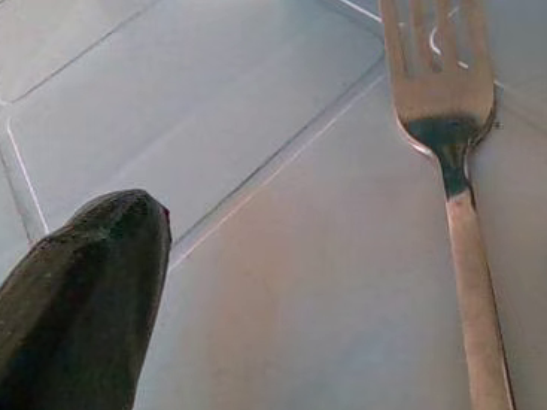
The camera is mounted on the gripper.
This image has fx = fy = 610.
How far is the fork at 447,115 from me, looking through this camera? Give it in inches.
5.1 inches

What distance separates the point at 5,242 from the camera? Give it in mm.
163 millimeters

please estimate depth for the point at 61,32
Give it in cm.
23.4 centimeters

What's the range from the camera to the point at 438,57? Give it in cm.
14.3 centimeters

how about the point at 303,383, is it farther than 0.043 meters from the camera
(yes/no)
yes

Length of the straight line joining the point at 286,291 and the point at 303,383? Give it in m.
0.020 meters

